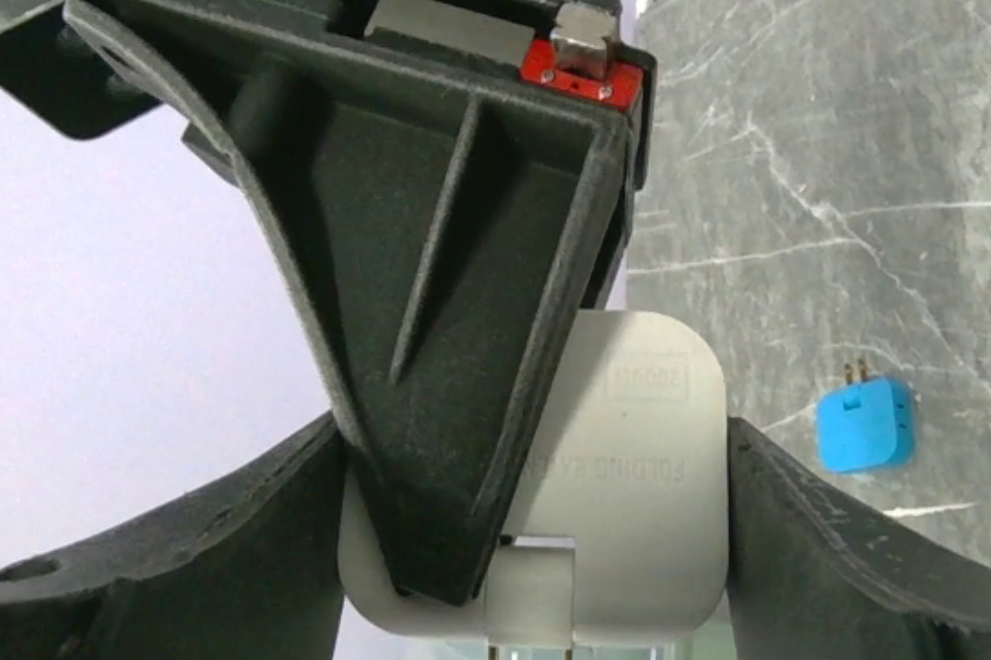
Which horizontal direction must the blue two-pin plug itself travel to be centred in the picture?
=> left
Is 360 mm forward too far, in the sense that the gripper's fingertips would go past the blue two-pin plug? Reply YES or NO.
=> YES
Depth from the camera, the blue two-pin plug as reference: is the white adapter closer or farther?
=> closer
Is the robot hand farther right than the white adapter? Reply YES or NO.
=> NO
